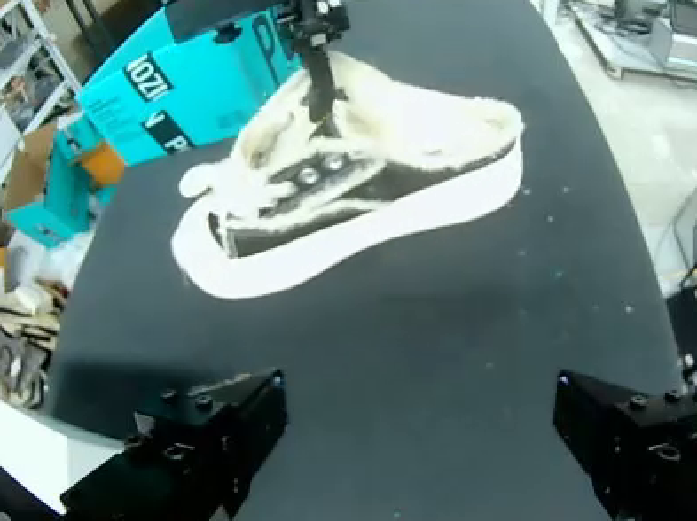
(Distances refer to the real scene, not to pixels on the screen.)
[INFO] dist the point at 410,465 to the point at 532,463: 83 mm.
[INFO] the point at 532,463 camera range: 200 mm.
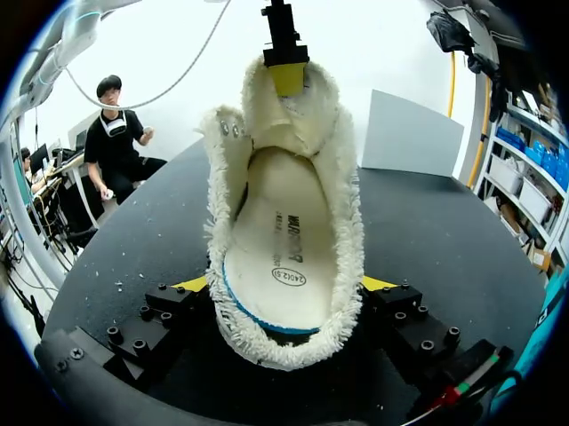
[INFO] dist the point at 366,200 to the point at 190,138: 1641 mm.
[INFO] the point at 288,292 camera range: 76 mm.
